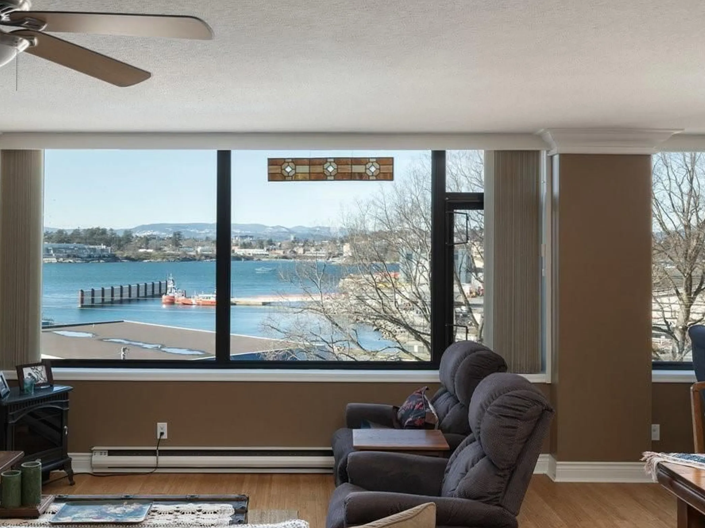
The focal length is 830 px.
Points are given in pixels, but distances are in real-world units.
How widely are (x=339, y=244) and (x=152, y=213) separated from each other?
4.70 ft

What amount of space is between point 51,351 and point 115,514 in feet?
9.43

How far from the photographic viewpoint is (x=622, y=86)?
4346 millimetres

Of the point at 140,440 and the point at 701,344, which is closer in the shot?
the point at 701,344

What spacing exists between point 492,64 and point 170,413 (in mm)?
3467

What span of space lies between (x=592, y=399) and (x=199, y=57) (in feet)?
12.0

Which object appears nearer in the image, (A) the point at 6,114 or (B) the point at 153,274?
(A) the point at 6,114

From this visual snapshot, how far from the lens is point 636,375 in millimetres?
5829

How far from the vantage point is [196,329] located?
6.27 m

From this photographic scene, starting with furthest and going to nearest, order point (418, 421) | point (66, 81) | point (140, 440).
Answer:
1. point (140, 440)
2. point (418, 421)
3. point (66, 81)

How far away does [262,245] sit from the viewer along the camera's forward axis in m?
6.27

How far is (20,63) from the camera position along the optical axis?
3.82 metres

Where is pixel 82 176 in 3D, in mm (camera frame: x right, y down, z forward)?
(-2039, -655, 6316)

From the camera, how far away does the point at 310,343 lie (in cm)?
625

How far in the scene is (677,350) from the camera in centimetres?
626

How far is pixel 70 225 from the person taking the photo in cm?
630

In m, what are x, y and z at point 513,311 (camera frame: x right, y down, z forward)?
(1.17, 0.35, 6.06)

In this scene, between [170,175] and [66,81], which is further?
[170,175]

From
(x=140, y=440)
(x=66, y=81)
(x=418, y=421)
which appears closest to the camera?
(x=66, y=81)

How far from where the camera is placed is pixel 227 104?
190 inches

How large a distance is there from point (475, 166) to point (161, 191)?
2.37m

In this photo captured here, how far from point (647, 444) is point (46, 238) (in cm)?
465

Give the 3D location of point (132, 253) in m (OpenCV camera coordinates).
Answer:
(-1.67, -0.08, 6.32)
